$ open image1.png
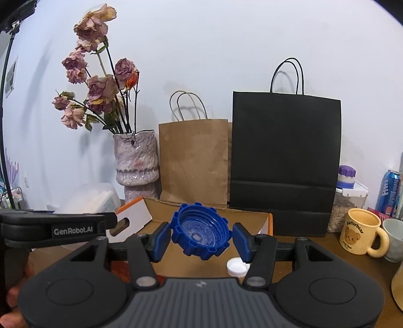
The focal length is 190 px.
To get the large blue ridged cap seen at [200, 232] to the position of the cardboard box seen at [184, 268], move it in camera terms 3.2 cm left, 12.3 cm down and 18.3 cm forward.
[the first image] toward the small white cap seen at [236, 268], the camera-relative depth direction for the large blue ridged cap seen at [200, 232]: farther
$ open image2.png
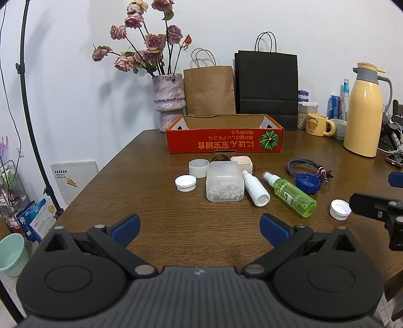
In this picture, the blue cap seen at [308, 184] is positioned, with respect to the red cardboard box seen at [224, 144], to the right.
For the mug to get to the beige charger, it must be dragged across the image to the left.
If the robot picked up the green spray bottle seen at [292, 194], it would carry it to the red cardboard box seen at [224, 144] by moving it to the left in the frame.
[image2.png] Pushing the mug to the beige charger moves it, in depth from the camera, closer
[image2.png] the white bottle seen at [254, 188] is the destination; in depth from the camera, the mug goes closer
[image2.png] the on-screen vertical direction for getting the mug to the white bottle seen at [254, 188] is down
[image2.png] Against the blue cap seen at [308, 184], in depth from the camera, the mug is farther.
